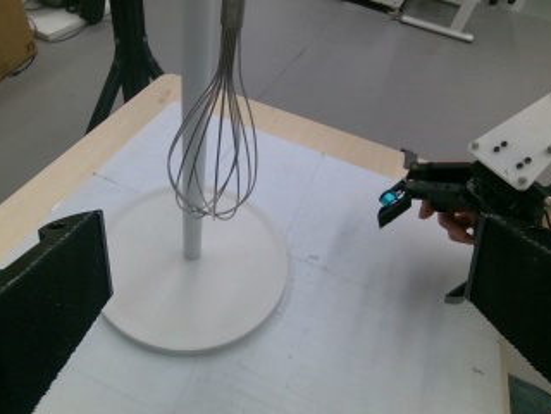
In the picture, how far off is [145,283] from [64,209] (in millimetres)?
145

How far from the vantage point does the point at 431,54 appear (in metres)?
2.299

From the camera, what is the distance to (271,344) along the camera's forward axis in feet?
1.172

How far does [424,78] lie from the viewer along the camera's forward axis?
207.2 centimetres

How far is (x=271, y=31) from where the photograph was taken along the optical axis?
2.157 m

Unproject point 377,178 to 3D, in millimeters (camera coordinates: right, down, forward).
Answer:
(145, -41, 543)

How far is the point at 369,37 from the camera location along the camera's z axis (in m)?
2.326

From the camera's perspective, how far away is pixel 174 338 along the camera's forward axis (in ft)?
1.091

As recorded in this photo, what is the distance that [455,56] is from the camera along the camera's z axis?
232.5 cm

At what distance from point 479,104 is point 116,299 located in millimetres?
2111

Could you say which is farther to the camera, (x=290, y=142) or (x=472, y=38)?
(x=472, y=38)

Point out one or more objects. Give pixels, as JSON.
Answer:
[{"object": "whisk", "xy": [214, 156]}]

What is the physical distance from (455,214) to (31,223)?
46.8 centimetres

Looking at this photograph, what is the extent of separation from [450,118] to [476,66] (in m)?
0.693

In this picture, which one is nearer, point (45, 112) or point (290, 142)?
point (290, 142)

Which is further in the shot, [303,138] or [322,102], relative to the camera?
[322,102]

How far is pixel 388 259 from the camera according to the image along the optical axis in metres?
0.450

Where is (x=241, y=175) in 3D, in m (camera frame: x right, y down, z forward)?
(-0.046, -0.043, 0.500)
